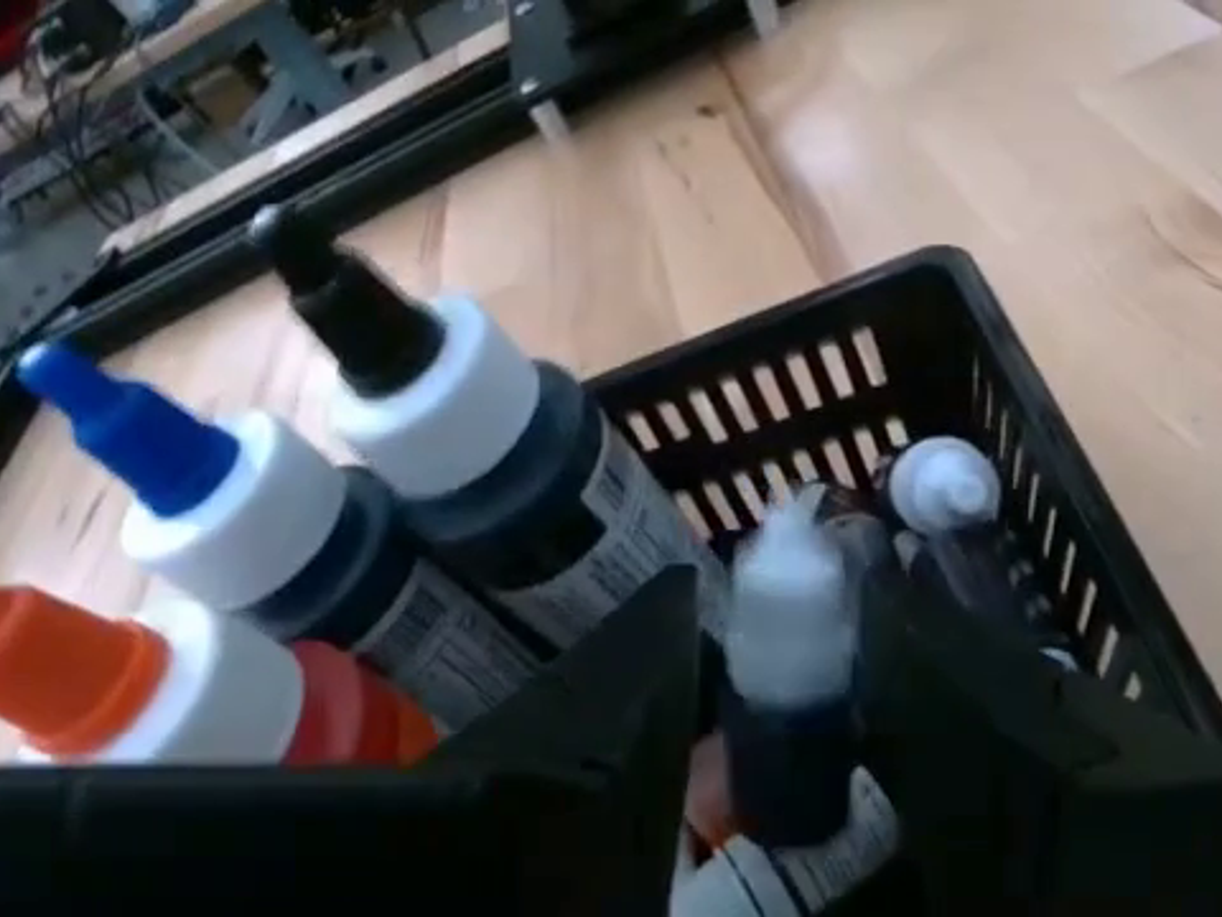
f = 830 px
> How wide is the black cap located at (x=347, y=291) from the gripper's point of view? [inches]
0.4in
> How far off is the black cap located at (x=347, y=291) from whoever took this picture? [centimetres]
10.5cm
